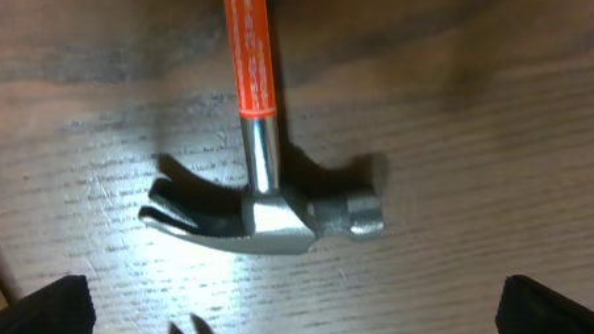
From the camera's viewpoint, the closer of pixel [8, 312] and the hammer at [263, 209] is pixel [8, 312].
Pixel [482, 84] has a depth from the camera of 12.0 cm.
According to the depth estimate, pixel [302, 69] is 11.6 cm from the camera.
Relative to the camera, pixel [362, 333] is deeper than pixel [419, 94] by 3.5 cm.
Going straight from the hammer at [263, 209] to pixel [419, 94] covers 5.5 cm.
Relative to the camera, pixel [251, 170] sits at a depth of 11.5 cm.
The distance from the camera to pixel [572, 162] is 13.2 cm.
